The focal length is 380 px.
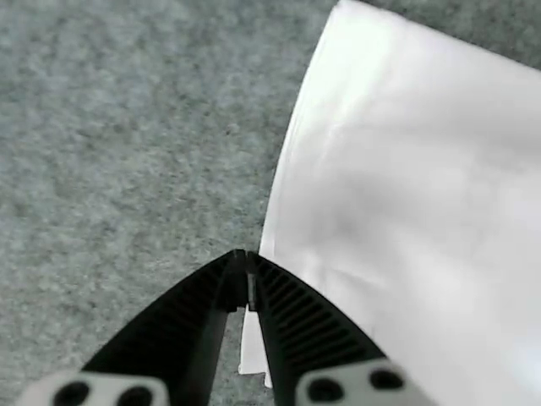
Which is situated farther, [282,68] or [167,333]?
[282,68]

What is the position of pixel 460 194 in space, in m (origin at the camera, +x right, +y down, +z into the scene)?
(0.071, -0.001, 0.138)

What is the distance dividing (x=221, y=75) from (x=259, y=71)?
0.012 meters

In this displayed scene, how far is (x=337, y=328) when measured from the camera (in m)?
0.092

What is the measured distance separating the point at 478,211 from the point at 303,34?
89 millimetres

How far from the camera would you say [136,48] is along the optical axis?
0.115m

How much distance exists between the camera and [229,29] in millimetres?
114

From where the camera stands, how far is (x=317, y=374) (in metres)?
0.076

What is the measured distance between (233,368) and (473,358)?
0.104m

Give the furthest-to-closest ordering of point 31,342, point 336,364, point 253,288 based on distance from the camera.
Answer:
point 31,342
point 253,288
point 336,364

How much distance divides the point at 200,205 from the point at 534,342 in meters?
0.152

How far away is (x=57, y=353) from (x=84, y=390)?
0.374ft

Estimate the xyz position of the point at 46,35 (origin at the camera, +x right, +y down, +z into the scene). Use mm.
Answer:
(-63, -48, 113)

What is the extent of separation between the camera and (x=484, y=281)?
153 millimetres

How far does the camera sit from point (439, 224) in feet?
0.469

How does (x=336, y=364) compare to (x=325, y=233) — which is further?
(x=325, y=233)

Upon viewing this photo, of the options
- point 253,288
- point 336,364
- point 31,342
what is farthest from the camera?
point 31,342

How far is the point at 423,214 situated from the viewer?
141mm

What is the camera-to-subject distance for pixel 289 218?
0.142 meters

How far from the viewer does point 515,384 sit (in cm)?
17.0

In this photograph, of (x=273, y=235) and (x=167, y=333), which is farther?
(x=273, y=235)

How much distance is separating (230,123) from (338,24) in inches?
1.74

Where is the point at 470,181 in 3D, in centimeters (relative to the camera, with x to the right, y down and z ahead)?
(7.4, -0.6, 13.6)
